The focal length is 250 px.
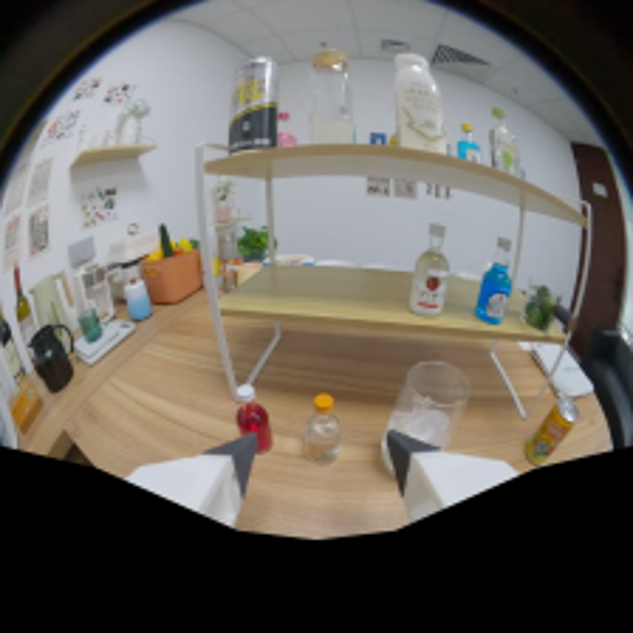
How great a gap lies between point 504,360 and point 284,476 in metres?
0.487

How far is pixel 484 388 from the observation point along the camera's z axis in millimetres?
350

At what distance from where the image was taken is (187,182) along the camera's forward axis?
1058 mm

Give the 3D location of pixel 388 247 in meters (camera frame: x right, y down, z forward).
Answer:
(0.589, -0.583, 1.911)

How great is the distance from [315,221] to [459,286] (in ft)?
5.810

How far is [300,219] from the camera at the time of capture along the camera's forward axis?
194.3 cm

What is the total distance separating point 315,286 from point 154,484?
11.88 inches

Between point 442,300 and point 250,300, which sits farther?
point 250,300

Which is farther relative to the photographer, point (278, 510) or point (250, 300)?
point (250, 300)

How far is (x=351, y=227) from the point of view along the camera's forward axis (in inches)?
74.73

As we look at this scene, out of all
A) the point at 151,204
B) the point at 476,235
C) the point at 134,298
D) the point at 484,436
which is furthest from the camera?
the point at 476,235

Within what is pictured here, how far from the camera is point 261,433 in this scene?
24.7cm

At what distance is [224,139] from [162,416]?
5.578ft

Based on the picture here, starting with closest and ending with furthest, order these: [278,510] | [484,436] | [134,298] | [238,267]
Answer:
[278,510] → [484,436] → [134,298] → [238,267]

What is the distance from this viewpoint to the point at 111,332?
500 mm

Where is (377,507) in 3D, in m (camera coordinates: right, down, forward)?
(0.065, 0.202, 0.199)

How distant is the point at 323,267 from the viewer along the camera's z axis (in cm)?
42.5

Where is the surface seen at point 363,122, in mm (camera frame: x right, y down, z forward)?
(372, -1568, 1481)

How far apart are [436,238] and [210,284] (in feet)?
0.815

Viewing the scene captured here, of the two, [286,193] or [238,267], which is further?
[286,193]

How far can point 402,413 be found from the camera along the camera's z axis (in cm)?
19.6

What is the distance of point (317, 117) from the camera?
178 millimetres

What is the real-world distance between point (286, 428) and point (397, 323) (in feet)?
0.655
